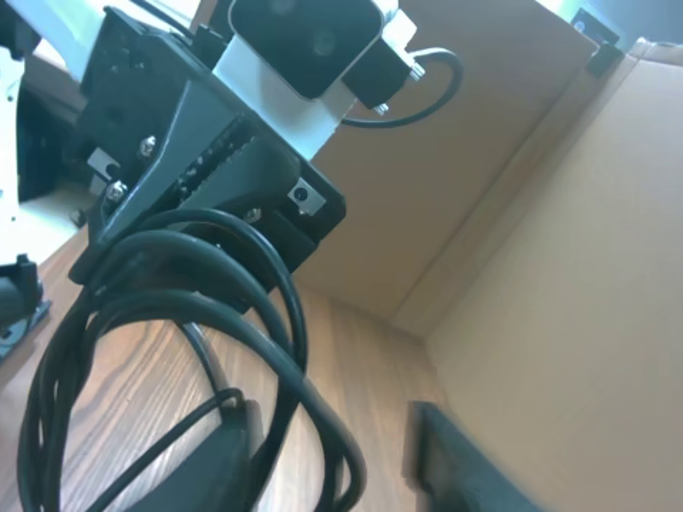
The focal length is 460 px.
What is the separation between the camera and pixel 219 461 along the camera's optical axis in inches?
2.60

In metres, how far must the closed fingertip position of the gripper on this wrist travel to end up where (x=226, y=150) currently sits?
0.099

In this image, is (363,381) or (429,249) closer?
(363,381)

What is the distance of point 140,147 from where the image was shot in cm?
17.5

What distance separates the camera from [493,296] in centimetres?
99.1

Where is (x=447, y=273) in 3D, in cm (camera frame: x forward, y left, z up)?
(108.0, -24.8, -4.2)

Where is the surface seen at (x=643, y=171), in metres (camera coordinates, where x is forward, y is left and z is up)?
(0.778, -0.514, 0.144)

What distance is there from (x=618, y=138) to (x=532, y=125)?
16.3 centimetres

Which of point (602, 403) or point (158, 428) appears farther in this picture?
point (602, 403)

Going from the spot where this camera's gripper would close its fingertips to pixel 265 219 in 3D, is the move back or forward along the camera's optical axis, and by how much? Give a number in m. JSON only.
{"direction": "forward", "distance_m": 0.103}

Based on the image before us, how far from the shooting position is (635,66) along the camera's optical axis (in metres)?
0.900

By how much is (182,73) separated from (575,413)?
747mm

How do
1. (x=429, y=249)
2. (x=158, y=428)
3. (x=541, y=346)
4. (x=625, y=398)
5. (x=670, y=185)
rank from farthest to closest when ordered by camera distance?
(x=429, y=249)
(x=541, y=346)
(x=670, y=185)
(x=625, y=398)
(x=158, y=428)

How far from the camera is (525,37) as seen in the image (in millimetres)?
889

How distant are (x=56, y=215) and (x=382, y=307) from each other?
1.584m

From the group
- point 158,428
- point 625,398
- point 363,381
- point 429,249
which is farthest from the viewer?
point 429,249

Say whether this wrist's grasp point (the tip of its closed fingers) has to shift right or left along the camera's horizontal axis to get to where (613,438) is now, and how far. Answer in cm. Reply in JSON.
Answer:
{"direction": "right", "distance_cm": 37.7}

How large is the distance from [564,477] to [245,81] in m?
0.734

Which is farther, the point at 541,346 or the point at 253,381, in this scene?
the point at 541,346

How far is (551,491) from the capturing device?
0.683 m

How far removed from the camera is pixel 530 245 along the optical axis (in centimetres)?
95.7

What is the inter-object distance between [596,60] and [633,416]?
0.690 meters

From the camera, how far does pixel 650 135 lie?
798 millimetres

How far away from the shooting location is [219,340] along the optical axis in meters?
0.766

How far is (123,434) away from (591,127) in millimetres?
992

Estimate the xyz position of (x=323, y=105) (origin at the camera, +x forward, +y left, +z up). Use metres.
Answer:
(0.175, 0.007, 0.057)

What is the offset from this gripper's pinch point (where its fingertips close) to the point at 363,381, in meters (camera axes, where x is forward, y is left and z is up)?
(0.788, -0.042, -0.206)
